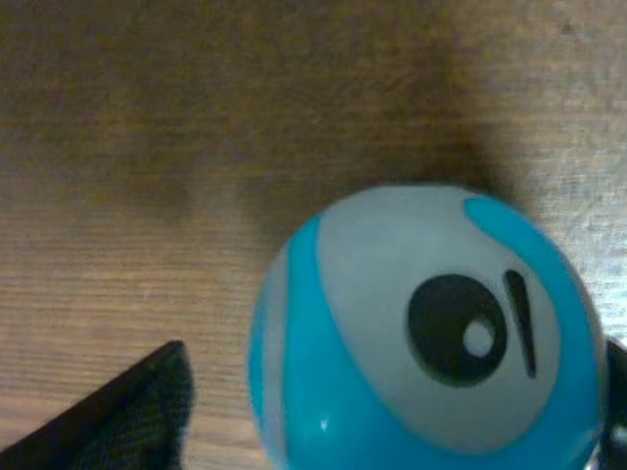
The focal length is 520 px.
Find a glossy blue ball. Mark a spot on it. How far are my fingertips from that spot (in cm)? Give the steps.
Where the fingertips would meet: pixel (372, 370), depth ≈ 9.5 cm
Glossy blue ball: pixel (427, 364), depth ≈ 6.3 cm
Ahead = object depth - fingertip depth = 6.3 - 9.5 = -3.2 cm
Right of the fingertips ≈ 0.7 cm
Down from the fingertips ≈ -1.2 cm
Distance = √(ahead² + right² + down²) = √((-3.2)² + 0.7² + (-1.2)²) = 3.5 cm
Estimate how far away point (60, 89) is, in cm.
12.1
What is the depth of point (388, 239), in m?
0.07
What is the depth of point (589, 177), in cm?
11.0
